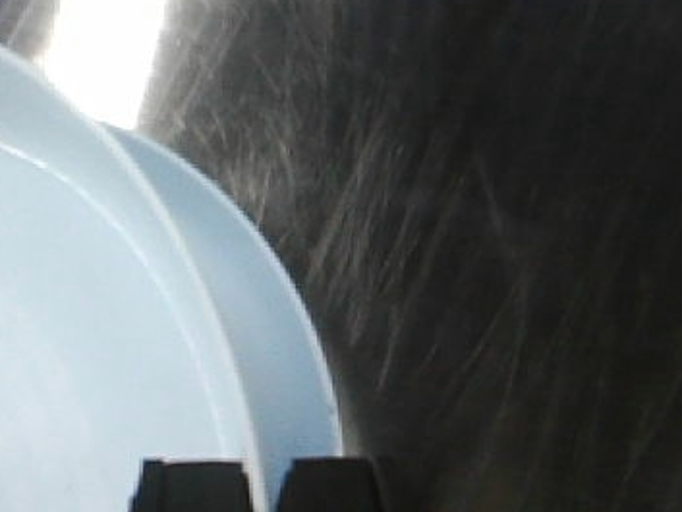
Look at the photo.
distance camera the spot at pixel column 151, row 167
[cm] Round it.

22 centimeters

Is the spot at pixel column 238, row 37 further back in the scene than the spot at pixel column 151, row 422? Write 1 for yes and 0 for no.

1

How much distance separates the camera from the spot at pixel column 217, row 445 (cm)? Round it.

16 centimeters

